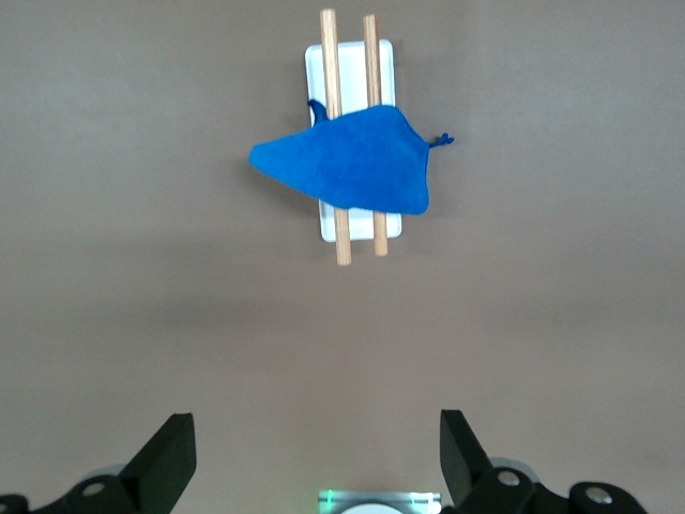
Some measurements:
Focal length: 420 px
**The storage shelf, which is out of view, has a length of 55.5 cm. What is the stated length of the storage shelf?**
The stated length of the storage shelf is 55.5 cm.

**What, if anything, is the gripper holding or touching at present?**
The gripper is not holding or touching anything.

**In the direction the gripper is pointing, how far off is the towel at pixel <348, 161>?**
237 mm from the fingertips.

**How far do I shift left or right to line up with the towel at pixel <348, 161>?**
Just about 12 mm to the right.

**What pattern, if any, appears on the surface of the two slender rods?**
Plain, light wood grain

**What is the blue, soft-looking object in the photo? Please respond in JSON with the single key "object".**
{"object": "cloth"}

